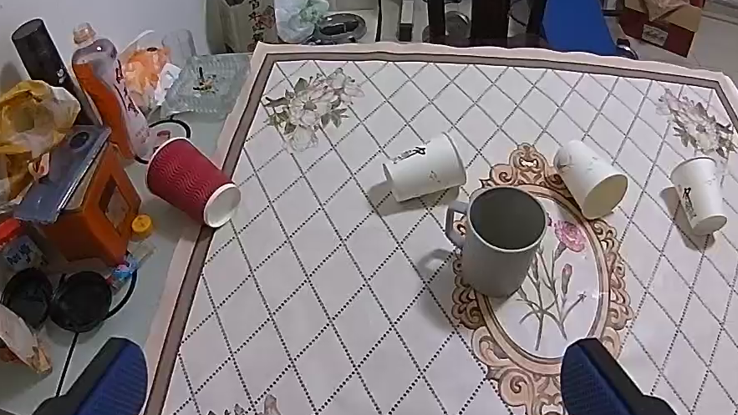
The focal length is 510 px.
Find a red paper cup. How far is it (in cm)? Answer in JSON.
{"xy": [189, 183], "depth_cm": 61.2}
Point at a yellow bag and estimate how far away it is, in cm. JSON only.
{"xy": [16, 139], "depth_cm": 55.4}
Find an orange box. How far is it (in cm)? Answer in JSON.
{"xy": [92, 208], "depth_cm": 55.9}
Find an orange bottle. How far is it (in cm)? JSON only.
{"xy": [106, 88], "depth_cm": 64.3}
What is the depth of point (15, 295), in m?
0.575
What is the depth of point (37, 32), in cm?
56.2
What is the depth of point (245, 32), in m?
1.273
